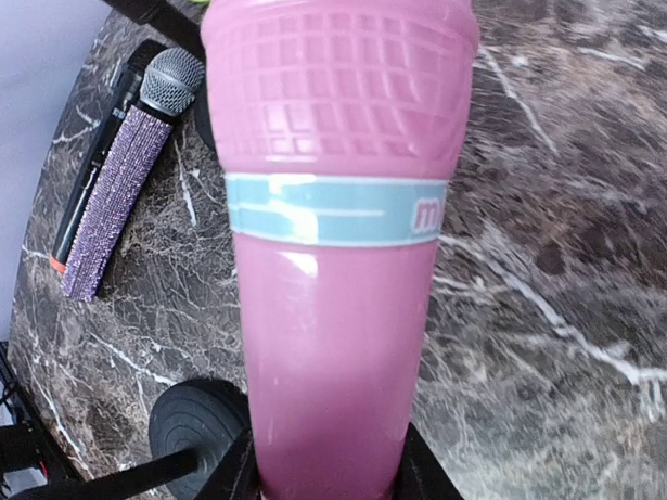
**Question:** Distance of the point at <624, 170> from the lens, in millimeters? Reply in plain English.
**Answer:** The range from the camera to the point at <624, 170> is 152mm.

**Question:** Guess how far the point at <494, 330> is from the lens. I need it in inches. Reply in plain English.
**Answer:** The point at <494, 330> appears at a camera distance of 6.8in.

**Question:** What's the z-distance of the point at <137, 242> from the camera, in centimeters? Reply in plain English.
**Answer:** The estimated depth of the point at <137, 242> from the camera is 28.7cm.

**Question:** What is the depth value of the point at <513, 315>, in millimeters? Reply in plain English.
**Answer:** The point at <513, 315> appears at a camera distance of 169mm.

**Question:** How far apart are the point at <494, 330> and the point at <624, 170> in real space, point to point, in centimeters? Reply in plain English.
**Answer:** In the real scene, the point at <494, 330> and the point at <624, 170> are separated by 11.1cm, point to point.

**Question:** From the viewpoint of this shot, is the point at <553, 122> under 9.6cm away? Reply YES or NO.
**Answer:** NO

